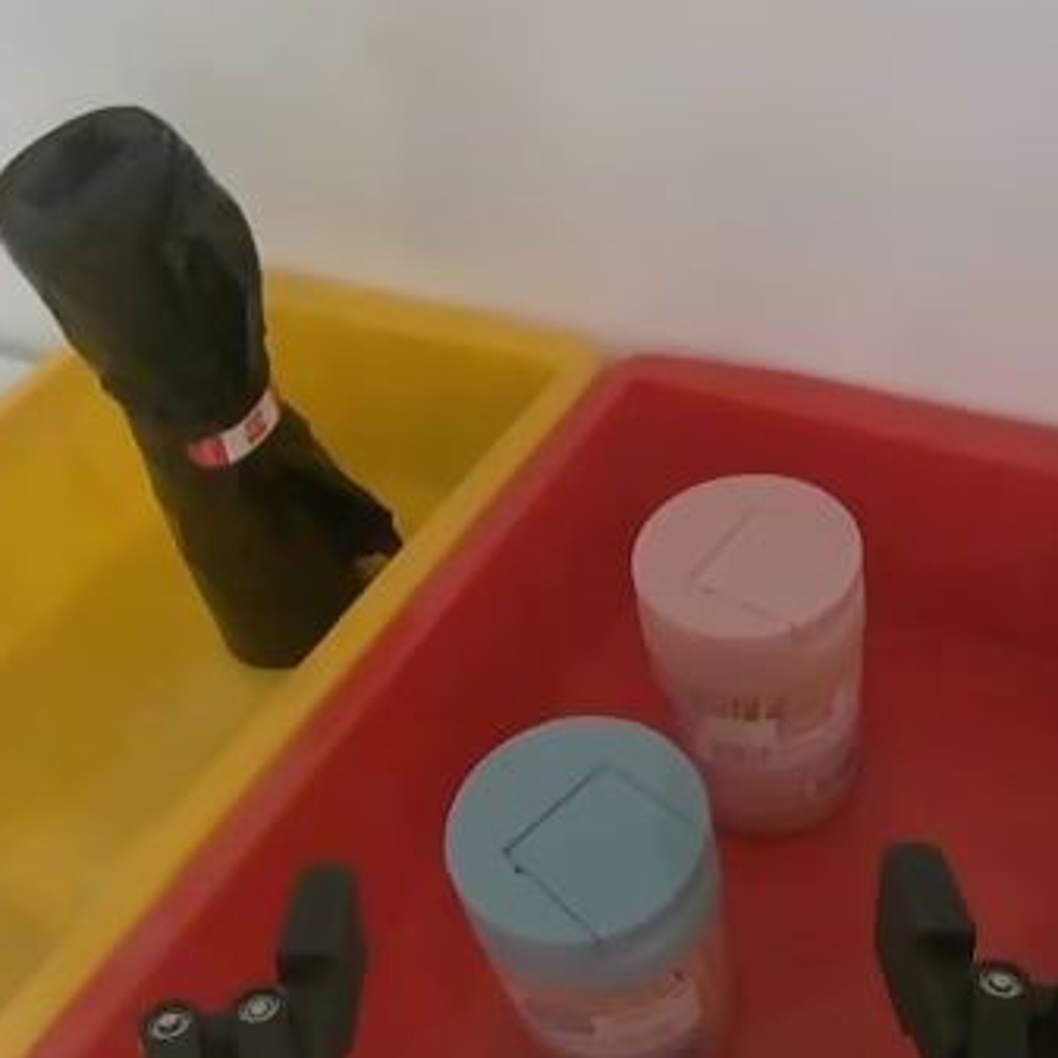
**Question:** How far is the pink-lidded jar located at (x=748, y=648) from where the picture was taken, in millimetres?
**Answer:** 255mm.

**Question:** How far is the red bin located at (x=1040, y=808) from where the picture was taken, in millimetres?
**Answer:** 302mm.

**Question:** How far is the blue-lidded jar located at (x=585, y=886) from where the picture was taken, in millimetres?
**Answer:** 217mm.

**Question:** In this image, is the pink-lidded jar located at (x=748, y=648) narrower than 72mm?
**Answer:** Yep.

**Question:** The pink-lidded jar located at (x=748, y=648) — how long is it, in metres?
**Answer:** 0.087m.

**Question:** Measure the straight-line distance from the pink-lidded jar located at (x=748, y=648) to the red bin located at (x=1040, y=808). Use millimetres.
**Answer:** 101mm.

